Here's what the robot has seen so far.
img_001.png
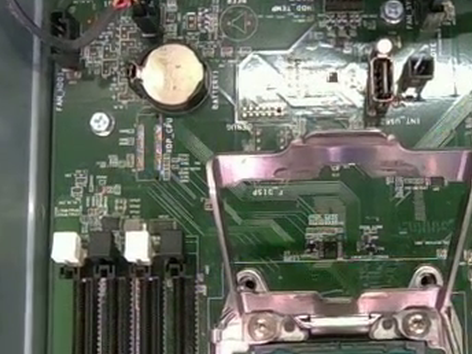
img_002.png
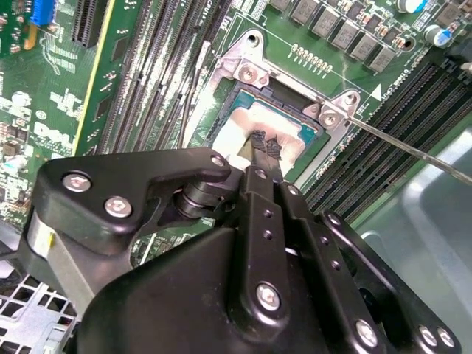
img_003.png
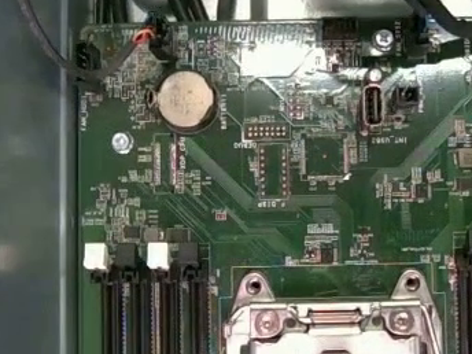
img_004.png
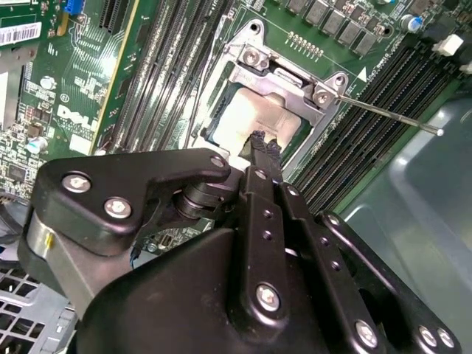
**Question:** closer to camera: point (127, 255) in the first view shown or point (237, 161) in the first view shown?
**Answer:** Point (237, 161) in the first view shown.

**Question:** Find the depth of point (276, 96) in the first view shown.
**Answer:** 177 millimeters.

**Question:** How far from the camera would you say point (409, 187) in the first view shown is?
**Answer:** 167 millimeters.

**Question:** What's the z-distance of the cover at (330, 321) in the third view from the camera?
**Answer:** 182 millimeters.

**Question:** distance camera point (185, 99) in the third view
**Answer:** 196 millimeters.

